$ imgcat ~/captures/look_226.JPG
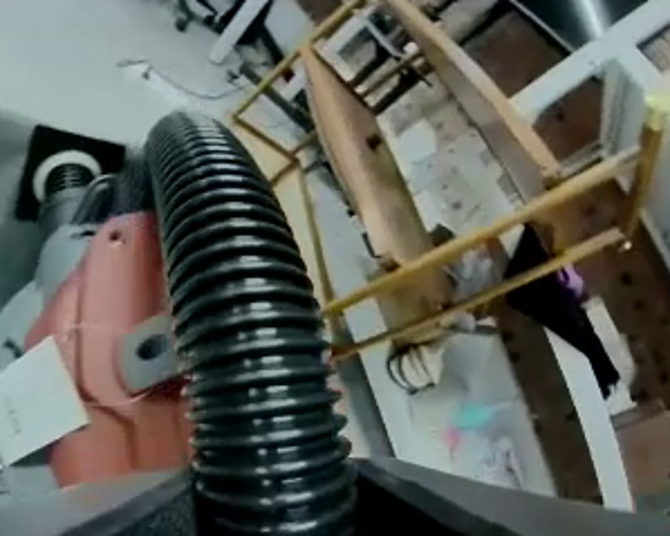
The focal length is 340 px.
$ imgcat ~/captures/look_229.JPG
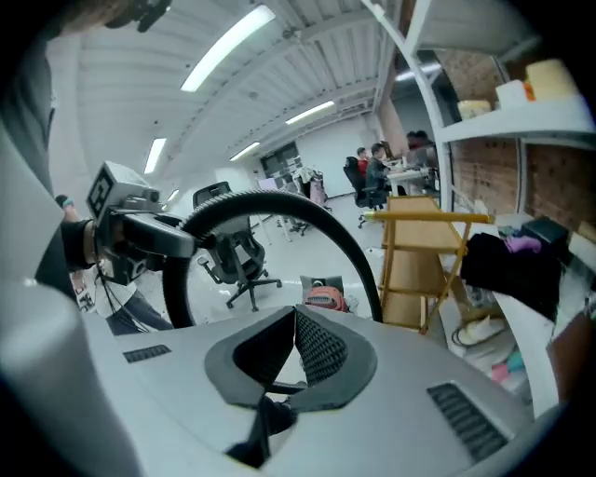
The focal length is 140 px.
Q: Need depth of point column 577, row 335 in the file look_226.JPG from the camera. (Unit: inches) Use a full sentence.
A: Relative to the camera, point column 577, row 335 in the file look_226.JPG sits at a depth of 23.8 inches.
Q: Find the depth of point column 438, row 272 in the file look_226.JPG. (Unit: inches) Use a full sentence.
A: Point column 438, row 272 in the file look_226.JPG sits 26.2 inches from the camera.
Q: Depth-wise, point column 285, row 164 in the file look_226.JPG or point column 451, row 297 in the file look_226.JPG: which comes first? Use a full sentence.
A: Measured from the camera, the closer of point column 285, row 164 in the file look_226.JPG and point column 451, row 297 in the file look_226.JPG is point column 451, row 297 in the file look_226.JPG.
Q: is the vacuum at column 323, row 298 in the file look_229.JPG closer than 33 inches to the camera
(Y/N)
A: Y.
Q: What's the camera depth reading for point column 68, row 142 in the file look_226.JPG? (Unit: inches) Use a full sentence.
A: From where the picture was taken, point column 68, row 142 in the file look_226.JPG is about 9.4 inches away.
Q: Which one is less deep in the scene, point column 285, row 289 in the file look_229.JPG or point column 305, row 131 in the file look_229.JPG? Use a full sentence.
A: Point column 285, row 289 in the file look_229.JPG and point column 305, row 131 in the file look_229.JPG differ in depth, and the closer of them is point column 285, row 289 in the file look_229.JPG.
